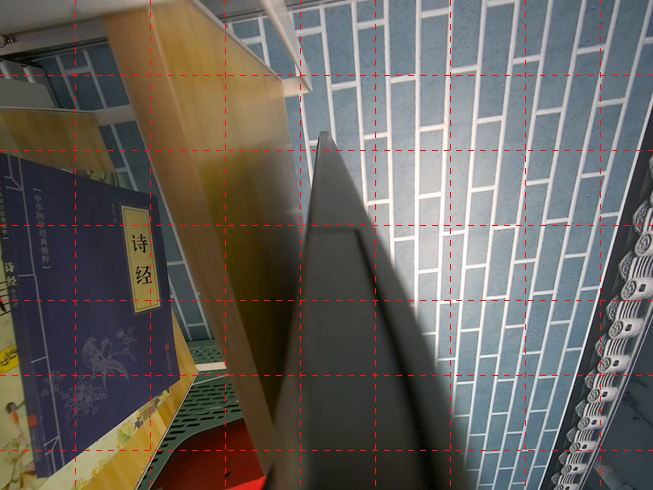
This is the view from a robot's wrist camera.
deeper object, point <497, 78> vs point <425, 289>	Point <425, 289>
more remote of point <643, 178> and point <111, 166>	Point <643, 178>
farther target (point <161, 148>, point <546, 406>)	Point <546, 406>
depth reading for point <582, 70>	367 millimetres
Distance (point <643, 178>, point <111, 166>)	693 millimetres
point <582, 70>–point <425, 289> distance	348 millimetres
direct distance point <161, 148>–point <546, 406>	780 millimetres
